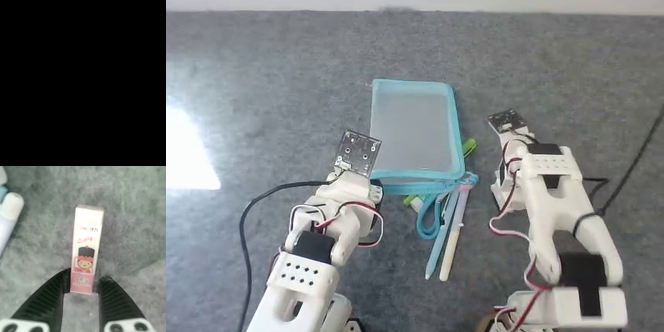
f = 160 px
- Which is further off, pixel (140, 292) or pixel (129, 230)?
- Pixel (140, 292) lies farther out.
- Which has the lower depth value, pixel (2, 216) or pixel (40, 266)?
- Looks like pixel (2, 216).
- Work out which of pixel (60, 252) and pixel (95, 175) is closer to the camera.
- That would be pixel (95, 175).
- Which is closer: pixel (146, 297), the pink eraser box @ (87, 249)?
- The pink eraser box @ (87, 249), it seems.
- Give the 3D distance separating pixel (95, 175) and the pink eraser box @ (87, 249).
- Estimated: 5.0 cm.
